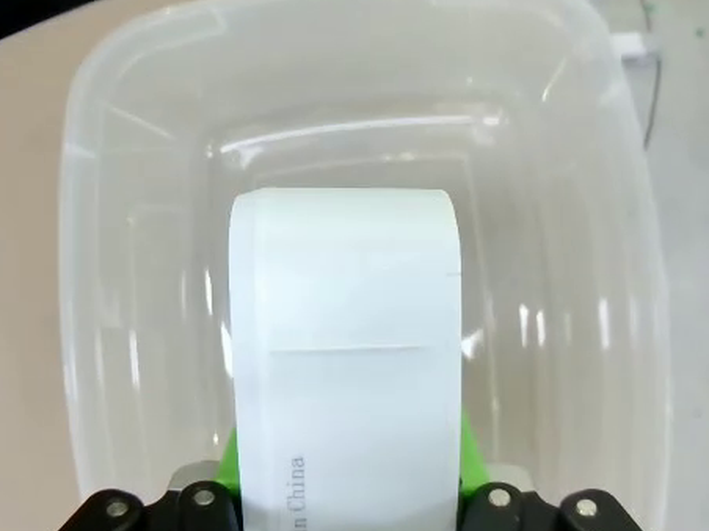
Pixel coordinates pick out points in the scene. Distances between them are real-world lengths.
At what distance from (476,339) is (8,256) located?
27.9 centimetres

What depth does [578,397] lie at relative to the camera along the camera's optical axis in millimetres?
259

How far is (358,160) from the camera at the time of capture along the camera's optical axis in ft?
0.944

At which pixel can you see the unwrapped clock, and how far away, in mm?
[347, 395], 102 mm

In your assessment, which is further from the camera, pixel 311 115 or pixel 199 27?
pixel 311 115

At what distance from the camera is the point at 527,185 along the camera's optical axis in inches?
10.79

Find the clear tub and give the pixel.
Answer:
(93, 348)

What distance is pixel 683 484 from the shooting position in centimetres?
105.6

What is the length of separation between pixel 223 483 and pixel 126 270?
0.459ft

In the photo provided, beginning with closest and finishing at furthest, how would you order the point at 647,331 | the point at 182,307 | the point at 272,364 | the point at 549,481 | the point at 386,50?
the point at 272,364 < the point at 647,331 < the point at 386,50 < the point at 549,481 < the point at 182,307

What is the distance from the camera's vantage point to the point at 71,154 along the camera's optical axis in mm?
192

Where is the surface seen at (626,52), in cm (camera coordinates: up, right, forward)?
(44.4, 57.7, 104.3)

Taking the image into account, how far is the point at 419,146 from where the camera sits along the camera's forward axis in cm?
28.4

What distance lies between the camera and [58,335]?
300 millimetres

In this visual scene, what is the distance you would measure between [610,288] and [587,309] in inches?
1.94

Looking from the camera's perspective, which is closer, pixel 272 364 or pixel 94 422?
pixel 272 364

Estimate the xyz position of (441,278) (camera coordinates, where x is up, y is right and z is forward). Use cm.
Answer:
(-0.2, 1.6, 10.3)

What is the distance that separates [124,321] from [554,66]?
205 millimetres

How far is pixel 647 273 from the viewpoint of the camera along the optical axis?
172mm
